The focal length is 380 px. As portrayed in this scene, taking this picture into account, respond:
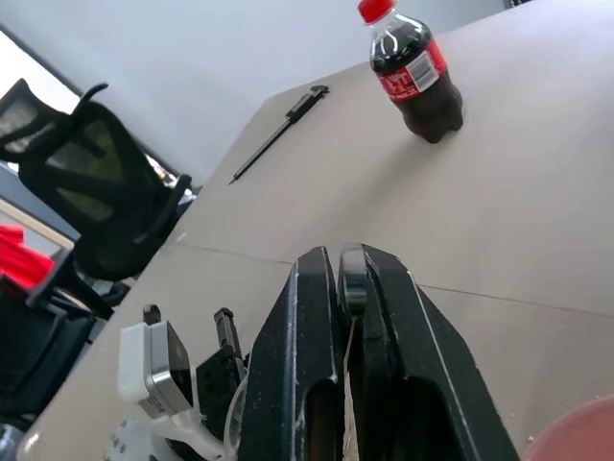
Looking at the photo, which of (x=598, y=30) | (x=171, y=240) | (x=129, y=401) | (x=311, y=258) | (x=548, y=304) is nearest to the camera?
(x=311, y=258)

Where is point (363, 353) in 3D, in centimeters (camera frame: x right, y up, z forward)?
(1.0, -2.1, 6.3)

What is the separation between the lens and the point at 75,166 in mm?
1087

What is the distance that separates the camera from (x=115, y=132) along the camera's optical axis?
0.999m

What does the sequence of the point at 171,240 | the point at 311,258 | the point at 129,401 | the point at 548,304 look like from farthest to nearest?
the point at 171,240
the point at 548,304
the point at 129,401
the point at 311,258

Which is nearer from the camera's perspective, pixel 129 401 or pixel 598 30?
pixel 129 401

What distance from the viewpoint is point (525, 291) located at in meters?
0.244

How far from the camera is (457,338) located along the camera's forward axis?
0.064 m

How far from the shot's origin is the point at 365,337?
0.064 m

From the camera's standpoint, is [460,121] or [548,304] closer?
[548,304]

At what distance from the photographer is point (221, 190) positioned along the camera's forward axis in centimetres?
71.1

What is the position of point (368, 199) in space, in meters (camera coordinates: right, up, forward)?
(0.071, 0.033, 0.403)

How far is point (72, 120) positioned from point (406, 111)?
972 millimetres

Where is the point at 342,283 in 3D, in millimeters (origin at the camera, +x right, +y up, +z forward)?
(8, -10, 73)

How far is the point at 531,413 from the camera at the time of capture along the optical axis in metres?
0.201

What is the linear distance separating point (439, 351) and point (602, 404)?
139 mm

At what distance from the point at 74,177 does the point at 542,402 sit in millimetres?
1226

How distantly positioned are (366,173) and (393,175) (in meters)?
0.040

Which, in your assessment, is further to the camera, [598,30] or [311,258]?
[598,30]

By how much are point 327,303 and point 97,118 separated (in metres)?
1.111

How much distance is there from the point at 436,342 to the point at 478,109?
1.240 ft

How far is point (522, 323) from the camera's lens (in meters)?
0.234

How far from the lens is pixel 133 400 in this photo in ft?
0.610
